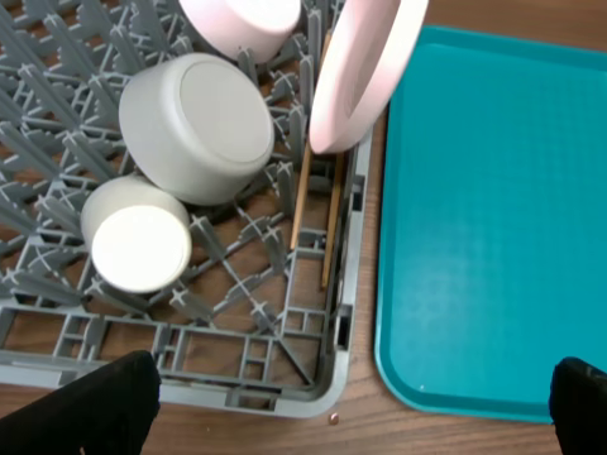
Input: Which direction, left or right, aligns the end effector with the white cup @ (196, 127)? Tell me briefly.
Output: I'd say left.
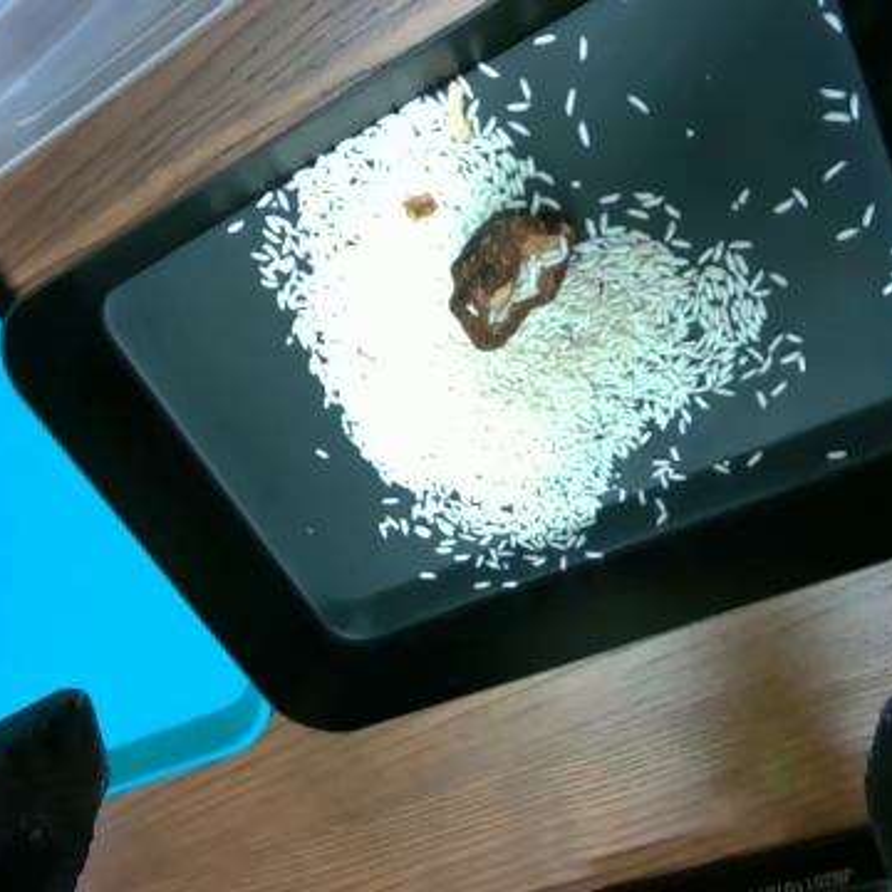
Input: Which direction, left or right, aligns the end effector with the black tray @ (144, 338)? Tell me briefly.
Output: I'd say left.
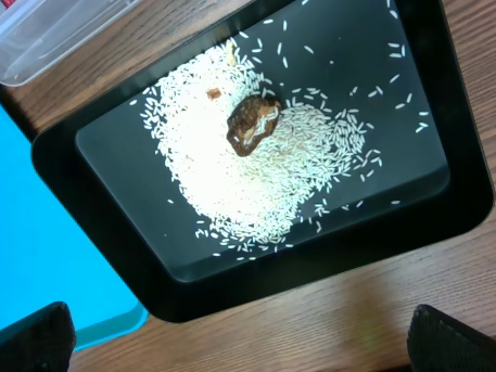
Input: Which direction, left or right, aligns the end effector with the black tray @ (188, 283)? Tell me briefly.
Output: I'd say left.
